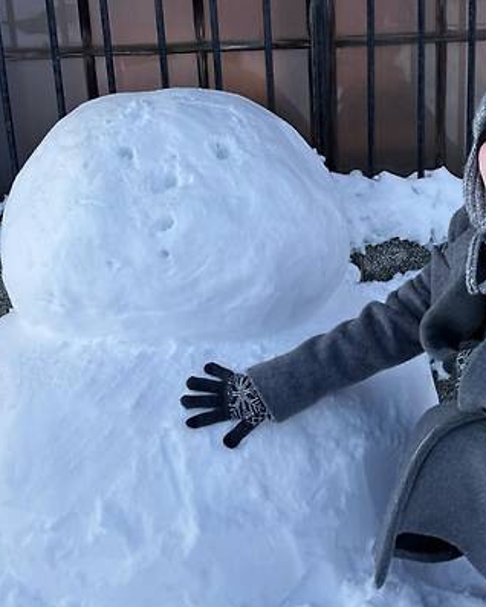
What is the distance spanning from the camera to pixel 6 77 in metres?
3.86

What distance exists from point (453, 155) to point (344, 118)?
20.6 inches

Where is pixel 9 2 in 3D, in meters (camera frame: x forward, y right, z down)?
(3.90, -0.96, -1.24)

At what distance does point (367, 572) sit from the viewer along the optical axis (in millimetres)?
2437

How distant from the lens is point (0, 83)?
374 cm

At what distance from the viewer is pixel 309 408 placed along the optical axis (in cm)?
246

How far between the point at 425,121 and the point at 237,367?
1937 mm

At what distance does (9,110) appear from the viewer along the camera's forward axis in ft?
12.4

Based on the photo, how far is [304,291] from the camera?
2544 millimetres

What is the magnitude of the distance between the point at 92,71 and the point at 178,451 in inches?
84.9

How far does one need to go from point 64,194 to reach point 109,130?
8.5 inches

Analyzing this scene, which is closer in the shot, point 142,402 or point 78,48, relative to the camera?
point 142,402

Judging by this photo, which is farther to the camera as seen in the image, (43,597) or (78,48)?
(78,48)

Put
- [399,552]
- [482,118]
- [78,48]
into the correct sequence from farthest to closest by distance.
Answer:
[78,48] → [399,552] → [482,118]

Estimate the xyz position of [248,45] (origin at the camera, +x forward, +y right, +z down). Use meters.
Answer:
(3.90, 0.02, -1.08)

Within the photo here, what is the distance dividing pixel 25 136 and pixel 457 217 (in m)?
2.33

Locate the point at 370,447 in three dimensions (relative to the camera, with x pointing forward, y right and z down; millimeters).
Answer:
(2500, 338, 376)

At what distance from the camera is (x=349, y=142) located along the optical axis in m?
4.12

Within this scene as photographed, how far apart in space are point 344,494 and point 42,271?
0.95 m

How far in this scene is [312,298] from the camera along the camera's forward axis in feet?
8.52

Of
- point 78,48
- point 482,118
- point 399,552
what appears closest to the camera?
point 482,118

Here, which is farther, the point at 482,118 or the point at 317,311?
the point at 317,311

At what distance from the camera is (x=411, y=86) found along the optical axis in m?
4.04
